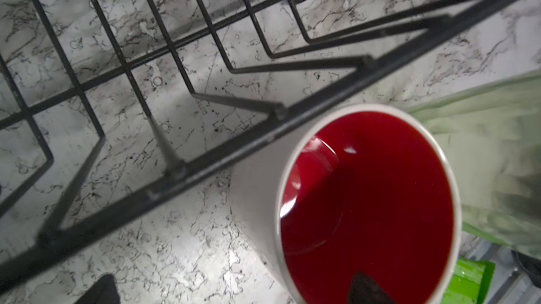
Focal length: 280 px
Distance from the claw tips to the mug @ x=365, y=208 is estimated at 10.7 cm.
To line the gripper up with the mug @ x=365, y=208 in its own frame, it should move 8.0 cm to the right and 2.4 cm down.
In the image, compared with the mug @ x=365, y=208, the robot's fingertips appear lower.
